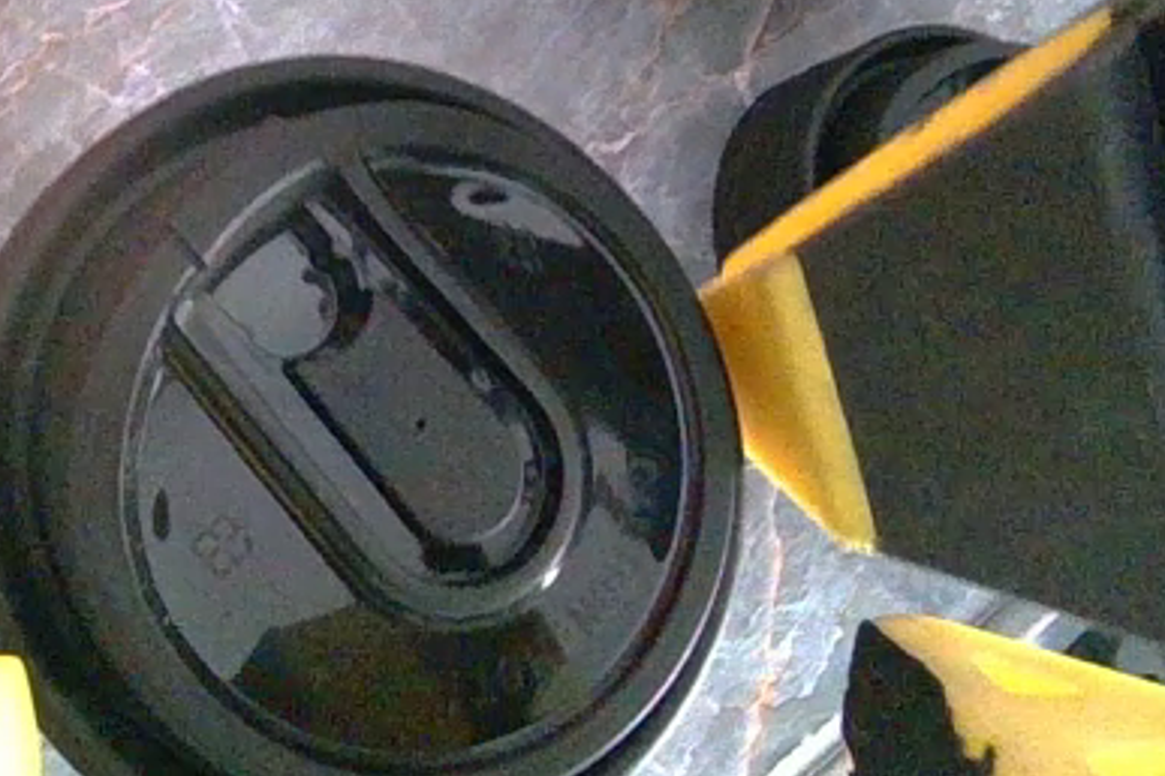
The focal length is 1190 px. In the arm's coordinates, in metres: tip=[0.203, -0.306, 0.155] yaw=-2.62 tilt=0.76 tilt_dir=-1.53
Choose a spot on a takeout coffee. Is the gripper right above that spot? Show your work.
Takeout coffee: pixel (347, 467)
Spot straight below the gripper: (332, 643)
Gap right in the picture ~ 0.001 m
Gap up in the picture ~ 0.016 m
Picture right, in the arm's axes = (cos(yaw), sin(yaw)) = (cos(-2.62), sin(-2.62)) = (-0.867, -0.498)
Picture up, in the arm's axes = (-sin(yaw), cos(yaw)) = (0.498, -0.867)
Move = gap right * picture right + gap up * picture up = 0.001 * (-0.867, -0.498) + 0.016 * (0.498, -0.867) = (0.007, -0.014) m
Goal = tip + move = (0.203, -0.306) + (0.007, -0.014) = (0.210, -0.320) m
Length of the move = sqrt(0.007**2 + (-0.014)**2) = 0.016 m
Lined up (within 0.02 m)? 0.016 < 0.02, so yes
